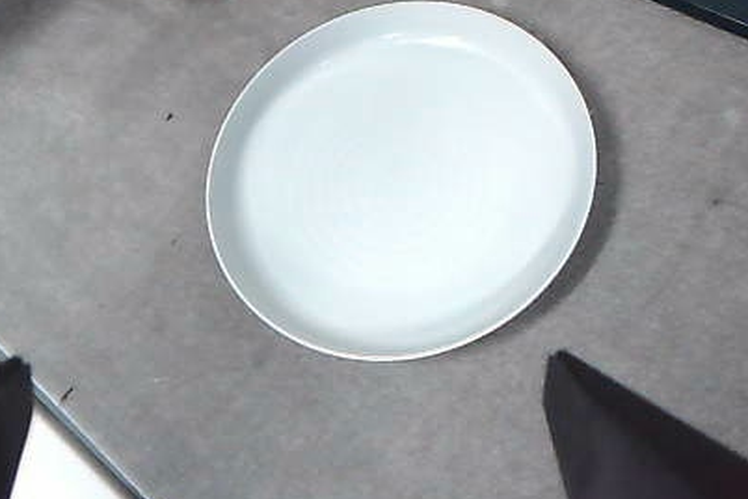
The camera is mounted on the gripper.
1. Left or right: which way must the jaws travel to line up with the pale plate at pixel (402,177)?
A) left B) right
B)
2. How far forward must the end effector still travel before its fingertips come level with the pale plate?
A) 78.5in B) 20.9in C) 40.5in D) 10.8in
D)
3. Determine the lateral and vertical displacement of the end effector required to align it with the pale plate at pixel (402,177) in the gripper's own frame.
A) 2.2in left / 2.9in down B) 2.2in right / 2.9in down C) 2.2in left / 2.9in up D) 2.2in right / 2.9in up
B)
